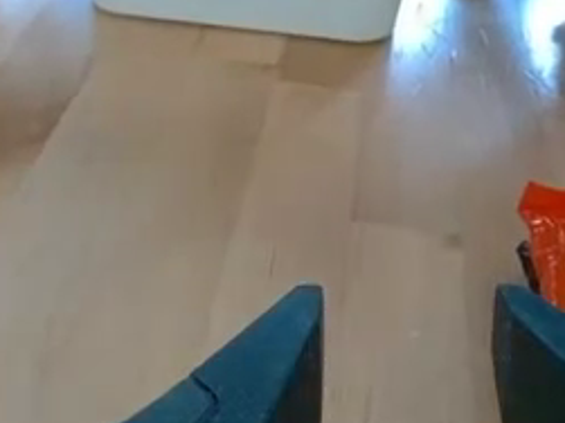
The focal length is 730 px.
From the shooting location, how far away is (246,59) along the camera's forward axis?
398 mm

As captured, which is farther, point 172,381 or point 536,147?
point 536,147

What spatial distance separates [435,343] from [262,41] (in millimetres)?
218

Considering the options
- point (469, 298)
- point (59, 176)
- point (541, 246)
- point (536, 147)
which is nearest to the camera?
point (541, 246)

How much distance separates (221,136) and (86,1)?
0.500 feet

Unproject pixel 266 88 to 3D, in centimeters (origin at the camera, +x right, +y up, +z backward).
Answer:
(-0.7, 6.4, -37.9)

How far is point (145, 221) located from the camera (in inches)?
11.95

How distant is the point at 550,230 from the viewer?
0.23 m

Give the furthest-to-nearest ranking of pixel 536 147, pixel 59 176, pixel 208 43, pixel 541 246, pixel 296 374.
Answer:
pixel 208 43 → pixel 536 147 → pixel 59 176 → pixel 541 246 → pixel 296 374

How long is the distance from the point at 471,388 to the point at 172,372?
10.2 centimetres

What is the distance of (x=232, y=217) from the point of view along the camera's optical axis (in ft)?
1.01

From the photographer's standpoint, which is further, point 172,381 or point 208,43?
point 208,43

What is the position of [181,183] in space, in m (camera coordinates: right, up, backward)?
(-0.043, 0.012, -0.321)

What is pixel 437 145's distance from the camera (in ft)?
1.15

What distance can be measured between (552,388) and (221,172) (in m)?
0.26

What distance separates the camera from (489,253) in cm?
29.9

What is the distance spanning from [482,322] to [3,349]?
0.17 meters

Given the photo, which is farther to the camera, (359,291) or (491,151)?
(491,151)

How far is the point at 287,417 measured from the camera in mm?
73

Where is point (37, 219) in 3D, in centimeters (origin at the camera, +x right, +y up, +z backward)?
(-9.8, -0.3, -30.1)

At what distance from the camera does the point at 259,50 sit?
0.41 metres

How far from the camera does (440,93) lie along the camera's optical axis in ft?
1.27
